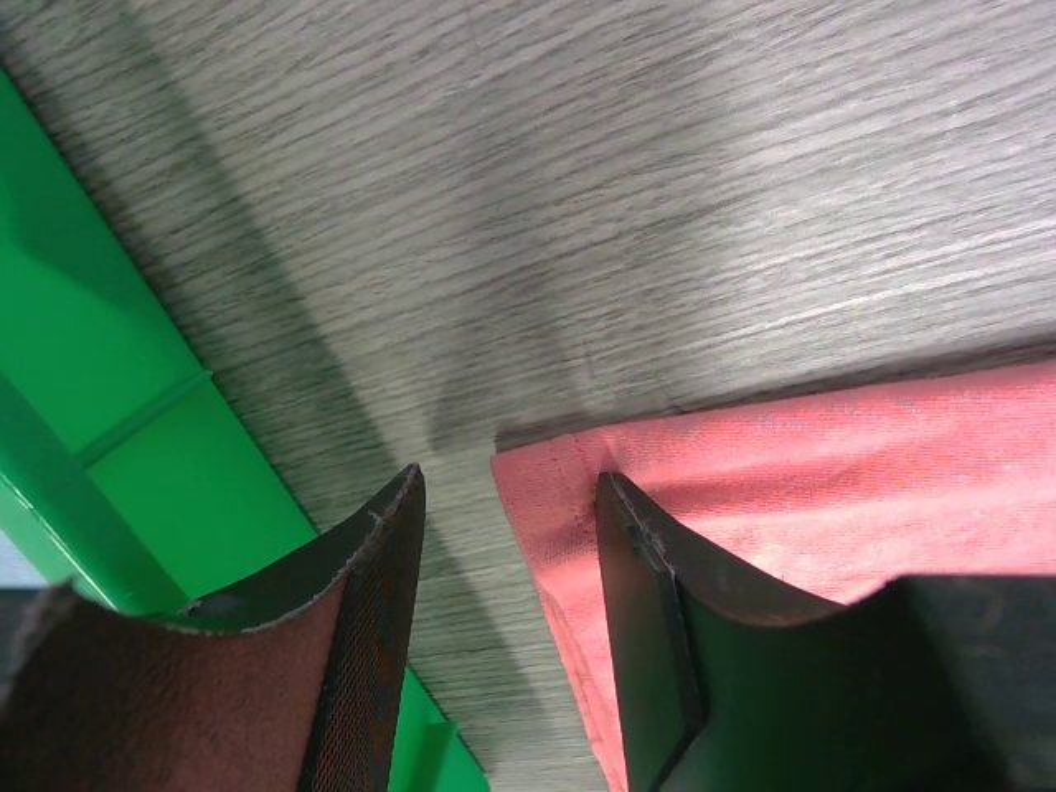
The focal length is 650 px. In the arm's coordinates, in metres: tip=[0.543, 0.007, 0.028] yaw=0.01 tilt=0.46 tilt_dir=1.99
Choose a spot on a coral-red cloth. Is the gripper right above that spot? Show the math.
Coral-red cloth: pixel (845, 490)
Going straight down, the gripper lands at: (521, 461)
Error right in the image ≈ 0.073 m
Error up in the image ≈ 0.002 m
Image right, in the arm's axes = (cos(yaw), sin(yaw)) = (cos(0.01), sin(0.01)) = (1.000, 0.010)
Image up, in the arm's axes = (-sin(yaw), cos(yaw)) = (-0.010, 1.000)
Move = error right * image right + error up * image up = 0.073 * (1.000, 0.010) + 0.002 * (-0.010, 1.000) = (0.073, 0.003) m
Target = tip + move = (0.543, 0.007) + (0.073, 0.003) = (0.616, 0.010) m
Length of the move = sqrt(0.073^2 + 0.003^2) = 0.073 m
Lined up (within 0.02 m)? 0.073 >= 0.02, so no
